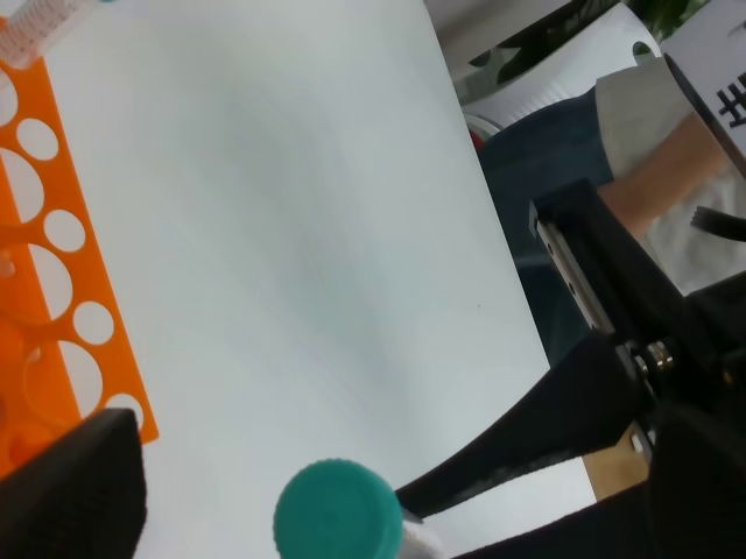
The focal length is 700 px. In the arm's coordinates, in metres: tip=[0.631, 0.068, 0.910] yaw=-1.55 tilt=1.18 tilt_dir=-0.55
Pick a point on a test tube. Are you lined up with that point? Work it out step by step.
Test tube: at (40, 22)
Going straight down, the gripper lands: left of the image
Offset right in the image ≈ -0.031 m (measured in the arm's xy plane; from this camera angle, the point appears right of the landing spot)
Offset up in the image ≈ 0.168 m
Image right, in the arm's axes = (cos(yaw), sin(yaw)) = (cos(-1.55), sin(-1.55)) = (0.021, -1.000)
Image up, in the arm's axes = (-sin(yaw), cos(yaw)) = (1.000, 0.021)
Move = offset right × image right + offset up × image up = -0.031 × (0.021, -1.000) + 0.168 × (1.000, 0.021) = (0.167, 0.035) m
New position = tip + move = (0.631, 0.068) + (0.167, 0.035) = (0.798, 0.103) m
Distance to move = √(0.167² + 0.035²) = 0.171 m
Lined up (within 0.02 m)? 0.171 ≥ 0.02, so no
